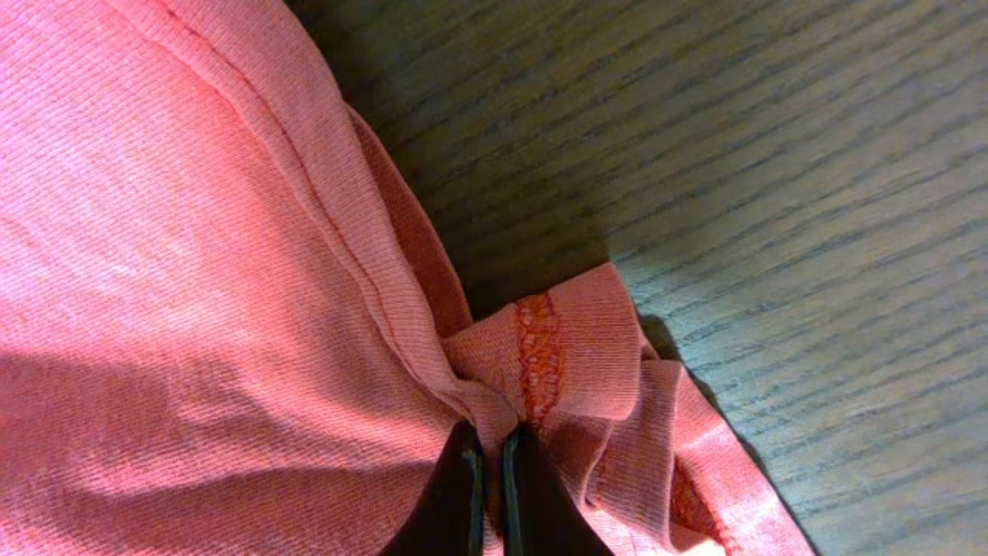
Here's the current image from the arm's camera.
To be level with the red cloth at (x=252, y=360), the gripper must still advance 0.9 centimetres.
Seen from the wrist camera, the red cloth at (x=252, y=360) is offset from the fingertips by 4.6 centimetres left.
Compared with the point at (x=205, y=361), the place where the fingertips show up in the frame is lower.
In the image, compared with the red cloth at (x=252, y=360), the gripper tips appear lower.
